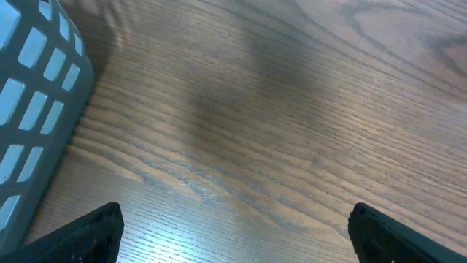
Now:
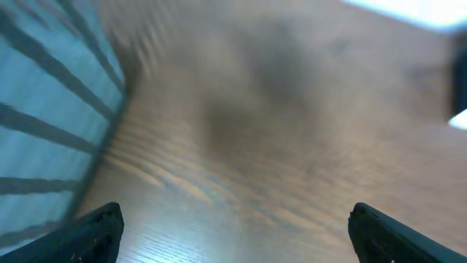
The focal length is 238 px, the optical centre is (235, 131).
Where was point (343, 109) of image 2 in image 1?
[353, 89]
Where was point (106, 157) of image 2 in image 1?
[71, 147]
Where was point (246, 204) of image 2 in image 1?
[240, 201]
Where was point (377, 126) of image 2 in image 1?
[391, 109]
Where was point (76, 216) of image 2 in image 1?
[37, 219]
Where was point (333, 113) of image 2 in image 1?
[342, 93]
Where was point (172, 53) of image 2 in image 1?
[150, 20]
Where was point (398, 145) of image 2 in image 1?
[414, 131]
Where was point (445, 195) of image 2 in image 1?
out of view
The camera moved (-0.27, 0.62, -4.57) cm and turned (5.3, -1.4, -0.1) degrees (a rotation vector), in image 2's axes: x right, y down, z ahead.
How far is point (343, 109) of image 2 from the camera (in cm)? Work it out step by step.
Same point in image 1: (353, 89)
Lens distortion: small
Corrected for the turn = (353, 89) rotated by (-5.3, 1.4, 0.1) degrees = (359, 111)
Parallax in x = 359 − 343 = 16 px
Pixels from centre = 359 − 235 = 124 px
Depth = (focal length × move right − pixels from centre × move ahead) ÷ parallax = (238 × (-0.27) − 124 × (-4.57)) ÷ 16 = (-64.26 − (-566.68)) ÷ 16 = 502.42 ÷ 16 = 31.4 cm
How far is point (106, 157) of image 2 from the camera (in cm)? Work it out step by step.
Same point in image 1: (71, 147)
Lens distortion: small
Corrected for the turn = (71, 147) rotated by (-5.3, 1.4, 0.1) degrees = (78, 169)
Parallax in x = 78 − 106 = -28 px
Pixels from centre = 78 − 235 = -157 px
Depth = (focal length × move right − pixels from centre × move ahead) ÷ parallax = (238 × (-0.27) − (-157) × (-4.57)) ÷ (-28) = (-64.26 − 717.49) ÷ (-28) = -781.75 ÷ (-28) = 27.9 cm
